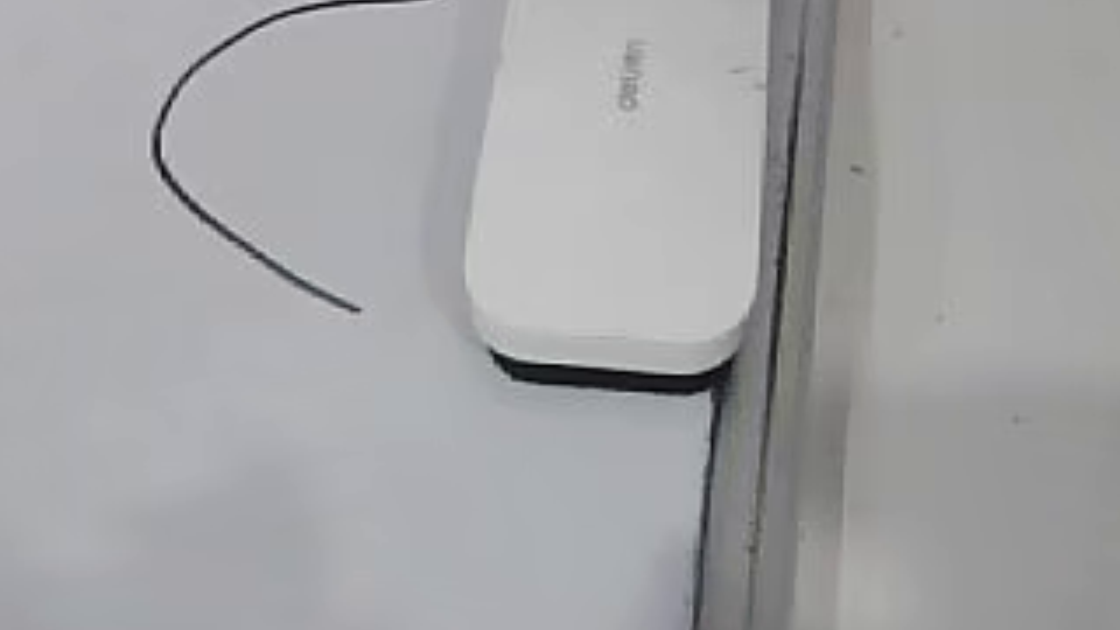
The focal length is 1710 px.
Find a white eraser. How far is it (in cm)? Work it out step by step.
Position in the image: (617, 187)
Edge pixels: (486, 140), (761, 163)
Apparent size = sqrt((761 - 486)**2 + (163 - 140)**2) = 276 px
Actual size ~ 6.3 cm
Depth = focal length * actual size / apparent size = 1710 * 6.3 / 276 = 39.0 cm
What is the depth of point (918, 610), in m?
0.358
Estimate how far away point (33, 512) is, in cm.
35.7
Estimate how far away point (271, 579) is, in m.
0.349
